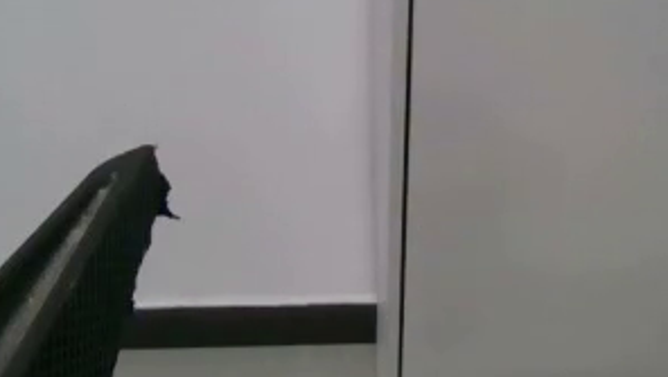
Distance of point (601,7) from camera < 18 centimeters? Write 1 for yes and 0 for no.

0

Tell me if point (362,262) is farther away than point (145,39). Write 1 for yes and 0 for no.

1

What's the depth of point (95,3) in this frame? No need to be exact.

Approximately 66 centimeters.

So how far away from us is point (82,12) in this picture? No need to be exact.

Approximately 66 centimeters.

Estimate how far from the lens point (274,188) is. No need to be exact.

Approximately 77 centimeters.

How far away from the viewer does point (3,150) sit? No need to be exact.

Approximately 74 centimeters.

